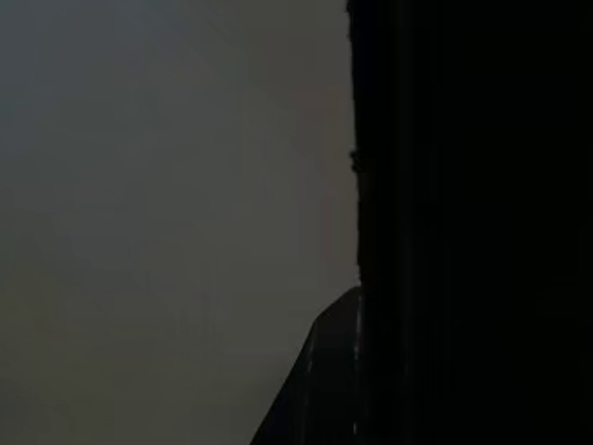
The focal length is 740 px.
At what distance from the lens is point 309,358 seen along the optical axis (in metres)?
0.08

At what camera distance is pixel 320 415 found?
75 mm

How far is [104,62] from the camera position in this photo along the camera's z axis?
0.34 m

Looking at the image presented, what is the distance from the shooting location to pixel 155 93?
34.7cm

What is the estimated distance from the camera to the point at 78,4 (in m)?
0.32

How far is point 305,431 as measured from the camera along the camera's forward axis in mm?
75

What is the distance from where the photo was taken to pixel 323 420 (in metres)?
0.07
